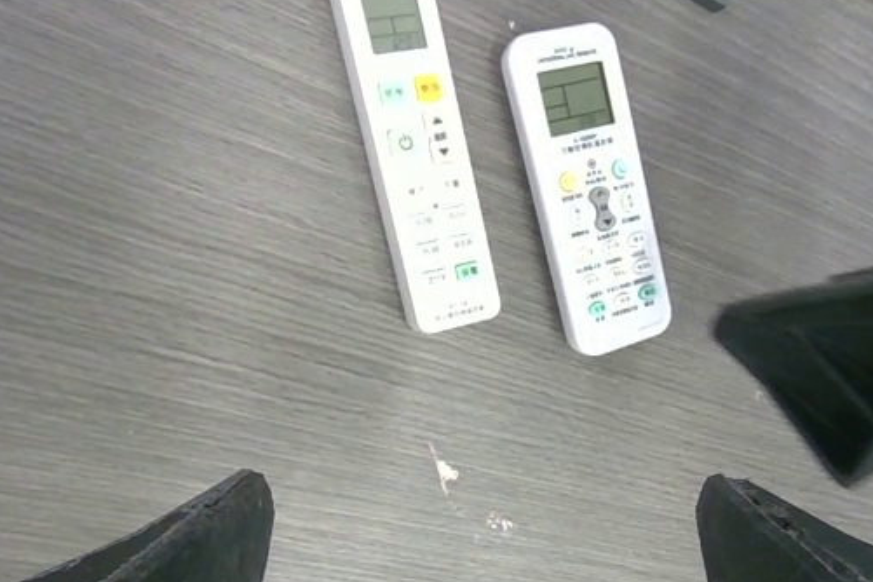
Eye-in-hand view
Is the target, the remote control at <385, 11>, left or right of where the fingers are? -> Confirmed: left.
How far in the gripper's pointing direction does the remote control at <385, 11> lie beyond the fingertips? In centimetres, please. -> Looks like 20.1 cm.
